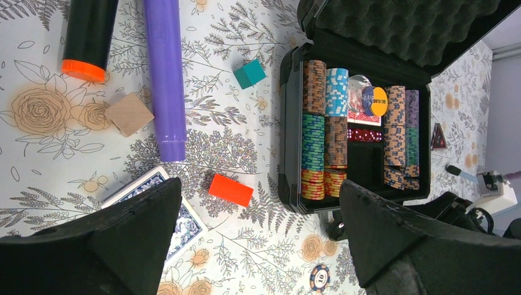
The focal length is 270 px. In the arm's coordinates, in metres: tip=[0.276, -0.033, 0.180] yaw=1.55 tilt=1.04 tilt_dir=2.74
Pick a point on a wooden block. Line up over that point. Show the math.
Wooden block: at (128, 113)
Going straight down, the gripper lands at: (178, 174)
Offset right in the picture ≈ -0.054 m
Offset up in the picture ≈ 0.057 m
Picture right, in the arm's axes = (cos(yaw), sin(yaw)) = (cos(1.55), sin(1.55)) = (0.021, 1.000)
Picture up, in the arm's axes = (-sin(yaw), cos(yaw)) = (-1.000, 0.021)
Move = offset right · picture right + offset up · picture up = -0.054 · (0.021, 1.000) + 0.057 · (-1.000, 0.021) = (-0.058, -0.053) m
New position = tip + move = (0.276, -0.033) + (-0.058, -0.053) = (0.218, -0.086) m
Length of the move = √((-0.058)² + (-0.053)²) = 0.079 m
Lined up already (within 0.02 m)? 0.079 ≥ 0.02, so no
